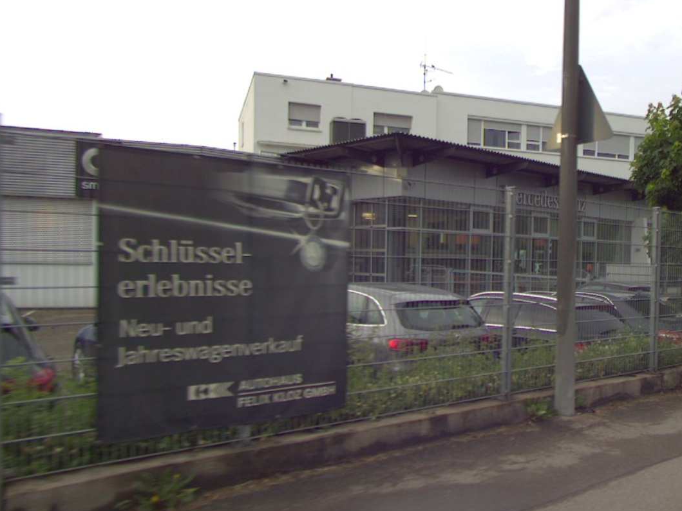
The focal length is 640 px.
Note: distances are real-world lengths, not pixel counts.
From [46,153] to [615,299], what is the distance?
17544mm

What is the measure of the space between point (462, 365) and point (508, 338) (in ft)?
3.68

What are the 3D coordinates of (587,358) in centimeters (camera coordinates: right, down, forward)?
(260, 104, 642)

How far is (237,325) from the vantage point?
433 cm

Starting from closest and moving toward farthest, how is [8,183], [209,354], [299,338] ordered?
[8,183] < [209,354] < [299,338]

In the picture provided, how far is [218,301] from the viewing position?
4276 mm

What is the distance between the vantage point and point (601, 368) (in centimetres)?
655

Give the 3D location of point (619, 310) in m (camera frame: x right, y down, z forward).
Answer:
(3.00, 0.57, 6.53)

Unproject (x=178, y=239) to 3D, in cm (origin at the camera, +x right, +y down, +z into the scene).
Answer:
(-98, -9, 417)

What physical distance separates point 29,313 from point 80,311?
25 centimetres

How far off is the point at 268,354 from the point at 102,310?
1052 millimetres

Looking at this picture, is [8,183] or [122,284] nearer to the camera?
[8,183]

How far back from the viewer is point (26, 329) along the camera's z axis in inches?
150

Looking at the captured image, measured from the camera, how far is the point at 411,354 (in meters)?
6.29

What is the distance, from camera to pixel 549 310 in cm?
596

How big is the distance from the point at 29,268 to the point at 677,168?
11.1 meters

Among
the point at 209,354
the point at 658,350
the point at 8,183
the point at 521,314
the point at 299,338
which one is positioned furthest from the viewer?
the point at 658,350

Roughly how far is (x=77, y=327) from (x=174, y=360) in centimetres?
63

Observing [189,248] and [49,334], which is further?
[189,248]

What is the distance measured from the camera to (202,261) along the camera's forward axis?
4.24 metres

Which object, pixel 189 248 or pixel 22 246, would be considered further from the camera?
pixel 189 248

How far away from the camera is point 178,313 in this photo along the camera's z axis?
4157mm

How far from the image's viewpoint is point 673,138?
450 inches
